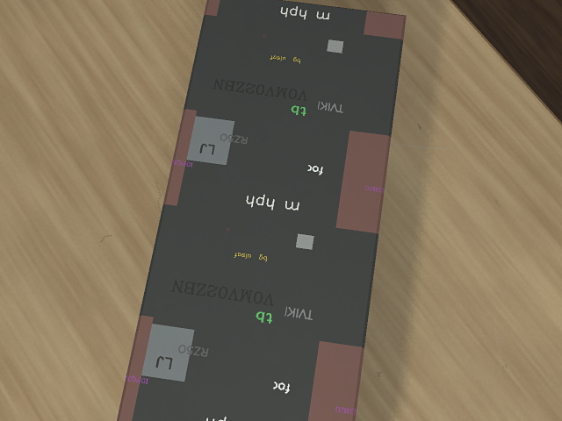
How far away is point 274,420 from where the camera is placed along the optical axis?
11.51 inches

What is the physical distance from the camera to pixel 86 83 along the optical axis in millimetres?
444

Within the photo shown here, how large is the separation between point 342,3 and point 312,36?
0.12m

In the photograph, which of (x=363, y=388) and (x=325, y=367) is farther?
(x=363, y=388)

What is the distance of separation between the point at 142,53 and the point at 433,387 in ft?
0.58

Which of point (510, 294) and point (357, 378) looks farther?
point (510, 294)

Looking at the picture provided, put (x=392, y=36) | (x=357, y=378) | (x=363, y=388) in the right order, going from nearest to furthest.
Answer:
1. (x=357, y=378)
2. (x=392, y=36)
3. (x=363, y=388)

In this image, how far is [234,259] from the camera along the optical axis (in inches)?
12.25

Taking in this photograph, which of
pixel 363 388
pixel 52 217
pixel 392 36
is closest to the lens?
pixel 392 36

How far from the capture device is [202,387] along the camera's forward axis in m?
0.30

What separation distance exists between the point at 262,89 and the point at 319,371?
0.290 ft

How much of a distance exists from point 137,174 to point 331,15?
0.391ft

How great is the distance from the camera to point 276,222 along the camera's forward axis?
0.32 m

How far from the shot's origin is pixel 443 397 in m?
0.39

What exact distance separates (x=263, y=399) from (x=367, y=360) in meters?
0.11

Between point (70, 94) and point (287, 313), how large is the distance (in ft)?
0.59

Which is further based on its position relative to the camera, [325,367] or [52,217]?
[52,217]

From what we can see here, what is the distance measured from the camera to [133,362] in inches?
11.77

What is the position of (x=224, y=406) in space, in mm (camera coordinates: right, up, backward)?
(-15, -52, -294)

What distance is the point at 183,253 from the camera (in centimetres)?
31.2

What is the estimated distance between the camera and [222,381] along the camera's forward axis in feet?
0.97

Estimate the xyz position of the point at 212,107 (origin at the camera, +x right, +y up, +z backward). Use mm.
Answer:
(-20, 31, -331)

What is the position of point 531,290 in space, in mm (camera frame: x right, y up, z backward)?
(92, -29, -407)
